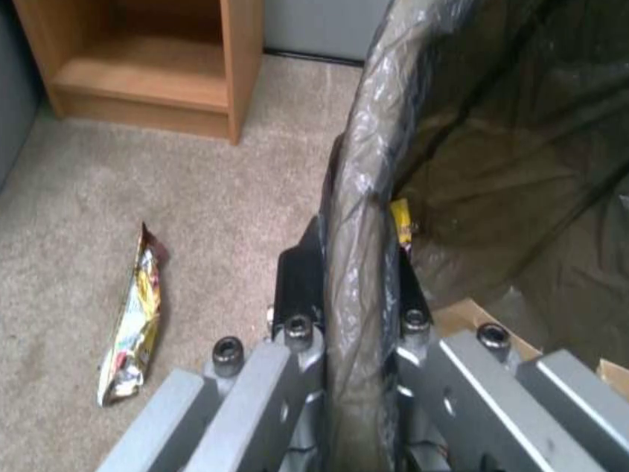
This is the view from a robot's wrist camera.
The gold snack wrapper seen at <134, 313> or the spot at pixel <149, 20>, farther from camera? The spot at pixel <149, 20>
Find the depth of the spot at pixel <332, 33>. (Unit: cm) 95.3 centimeters
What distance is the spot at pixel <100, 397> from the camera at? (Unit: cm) 47.0 centimeters
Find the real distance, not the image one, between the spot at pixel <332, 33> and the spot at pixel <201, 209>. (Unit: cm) 51.6 centimeters
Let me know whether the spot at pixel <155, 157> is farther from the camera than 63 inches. No
